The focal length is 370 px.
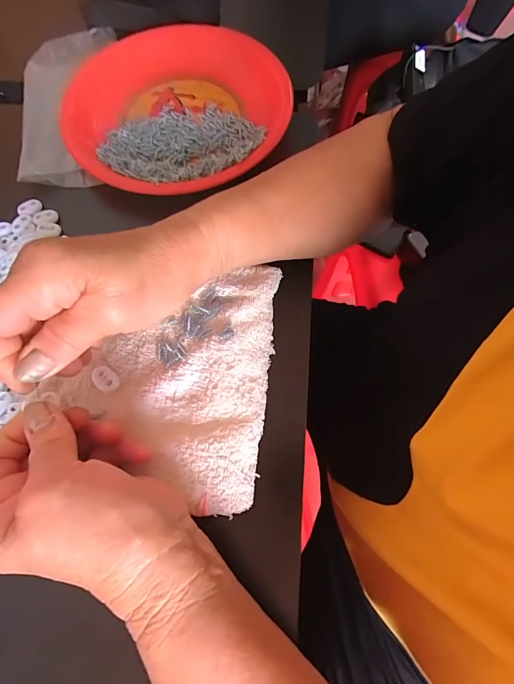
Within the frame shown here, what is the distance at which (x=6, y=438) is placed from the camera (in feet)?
0.67

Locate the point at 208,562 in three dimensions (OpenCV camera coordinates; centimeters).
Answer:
(-2.4, 11.0, 18.3)

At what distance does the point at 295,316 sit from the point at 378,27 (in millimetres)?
912

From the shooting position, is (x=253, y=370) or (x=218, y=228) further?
(x=253, y=370)

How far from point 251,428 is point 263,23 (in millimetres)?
1068

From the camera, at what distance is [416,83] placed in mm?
761

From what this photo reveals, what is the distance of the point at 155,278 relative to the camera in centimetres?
19.6

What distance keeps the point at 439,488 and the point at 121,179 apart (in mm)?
353

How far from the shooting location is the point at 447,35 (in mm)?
961

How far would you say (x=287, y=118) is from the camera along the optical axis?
1.251 feet

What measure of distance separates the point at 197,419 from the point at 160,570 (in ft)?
0.32

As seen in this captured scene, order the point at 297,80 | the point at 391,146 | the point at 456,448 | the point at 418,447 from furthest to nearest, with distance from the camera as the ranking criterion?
1. the point at 297,80
2. the point at 391,146
3. the point at 418,447
4. the point at 456,448

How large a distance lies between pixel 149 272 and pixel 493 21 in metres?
1.95

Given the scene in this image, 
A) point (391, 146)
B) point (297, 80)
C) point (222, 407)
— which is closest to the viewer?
point (222, 407)

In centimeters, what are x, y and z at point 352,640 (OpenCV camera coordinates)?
(10.5, 32.8, 40.1)

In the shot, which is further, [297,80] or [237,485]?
[297,80]

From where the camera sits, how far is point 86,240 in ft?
0.59

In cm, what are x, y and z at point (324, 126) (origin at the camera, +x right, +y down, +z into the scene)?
(26.9, -86.4, 146.2)

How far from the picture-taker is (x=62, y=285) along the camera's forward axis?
0.17 metres

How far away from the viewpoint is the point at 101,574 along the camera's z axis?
160 mm

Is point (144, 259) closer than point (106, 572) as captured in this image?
No

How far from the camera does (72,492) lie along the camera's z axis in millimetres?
163

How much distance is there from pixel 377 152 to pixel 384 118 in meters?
0.04
